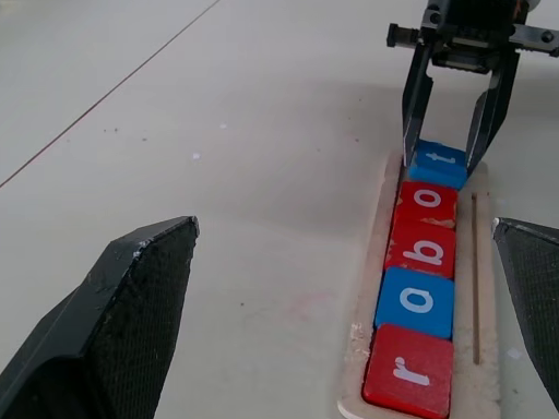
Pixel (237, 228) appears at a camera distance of 23.2 centimeters.
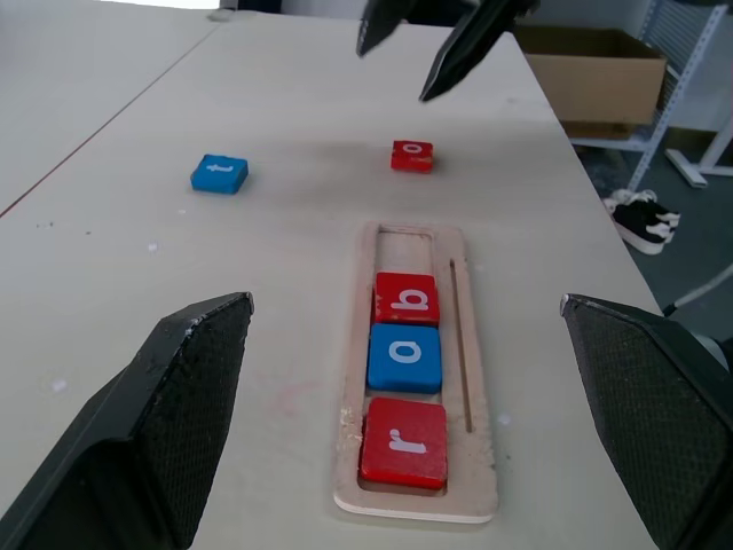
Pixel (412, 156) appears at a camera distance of 33.1 centimeters.
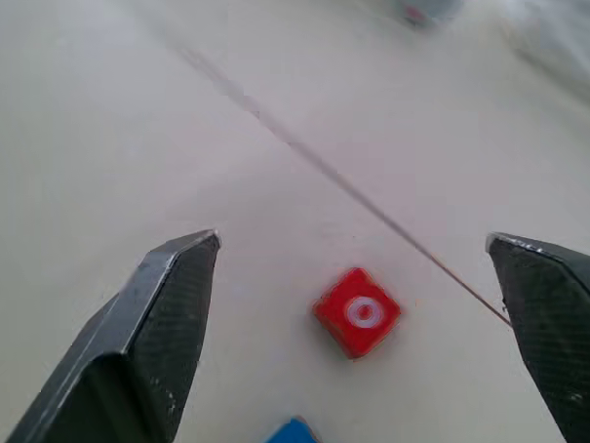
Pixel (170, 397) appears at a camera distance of 6.7 centimeters.
